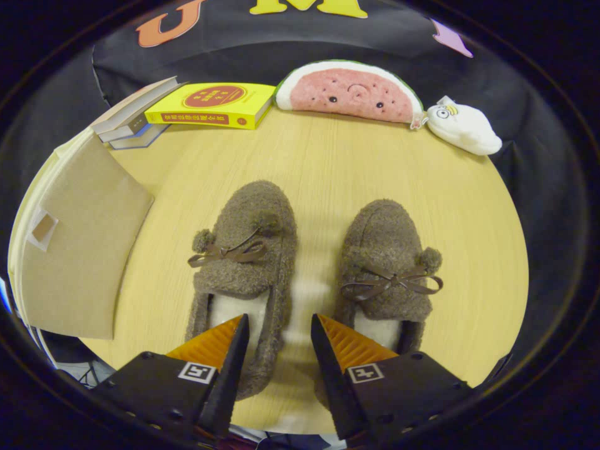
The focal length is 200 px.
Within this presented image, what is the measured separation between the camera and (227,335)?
4.06 inches

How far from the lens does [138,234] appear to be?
0.208m

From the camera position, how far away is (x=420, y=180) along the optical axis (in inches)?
11.02

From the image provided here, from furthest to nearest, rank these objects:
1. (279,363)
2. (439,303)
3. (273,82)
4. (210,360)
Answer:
(273,82)
(439,303)
(279,363)
(210,360)

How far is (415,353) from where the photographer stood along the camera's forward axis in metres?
0.064

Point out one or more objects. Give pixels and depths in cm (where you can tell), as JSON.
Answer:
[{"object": "white plush", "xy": [464, 128]}, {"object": "tabletop", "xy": [320, 162], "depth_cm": 28.6}, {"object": "stacked books", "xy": [133, 119]}, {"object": "yellow book", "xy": [214, 103], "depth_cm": 30.7}, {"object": "watermelon plush", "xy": [352, 94], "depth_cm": 29.5}]

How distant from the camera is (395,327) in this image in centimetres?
11.9

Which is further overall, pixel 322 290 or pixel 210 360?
pixel 322 290

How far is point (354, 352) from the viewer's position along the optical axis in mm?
84

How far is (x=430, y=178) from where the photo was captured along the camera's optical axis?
11.21 inches

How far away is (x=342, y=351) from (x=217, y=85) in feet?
1.942

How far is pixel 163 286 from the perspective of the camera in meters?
0.175

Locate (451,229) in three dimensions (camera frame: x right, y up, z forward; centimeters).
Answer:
(22.2, -0.5, 23.2)

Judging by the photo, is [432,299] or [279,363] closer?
[279,363]

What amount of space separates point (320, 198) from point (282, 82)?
0.312 metres

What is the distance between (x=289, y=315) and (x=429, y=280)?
165 millimetres

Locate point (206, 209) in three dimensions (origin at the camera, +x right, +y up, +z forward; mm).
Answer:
(-117, 23, 234)

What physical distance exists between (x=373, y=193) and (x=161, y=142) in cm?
43.8
